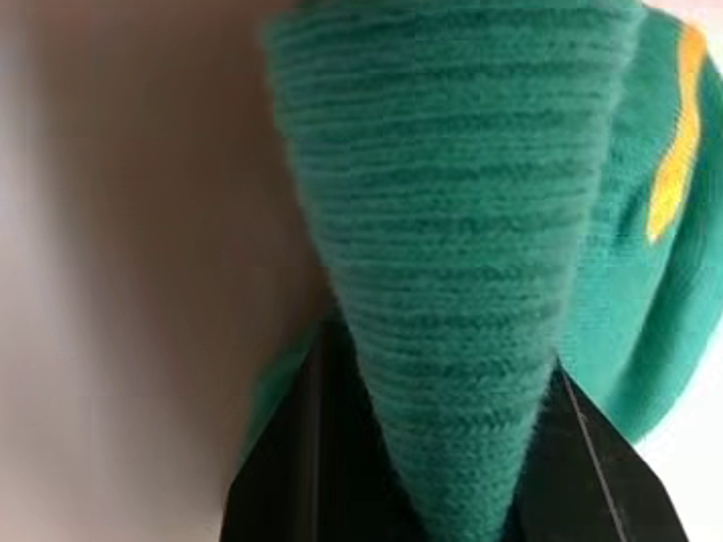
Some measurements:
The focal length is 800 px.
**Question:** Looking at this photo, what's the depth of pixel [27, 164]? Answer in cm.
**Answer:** 10.0 cm

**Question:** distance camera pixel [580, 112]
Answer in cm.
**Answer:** 5.6 cm

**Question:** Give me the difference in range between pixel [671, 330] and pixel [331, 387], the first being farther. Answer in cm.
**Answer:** 5.2 cm

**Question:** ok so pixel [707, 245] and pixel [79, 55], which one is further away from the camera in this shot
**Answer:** pixel [707, 245]

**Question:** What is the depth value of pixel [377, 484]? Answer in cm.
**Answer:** 6.3 cm

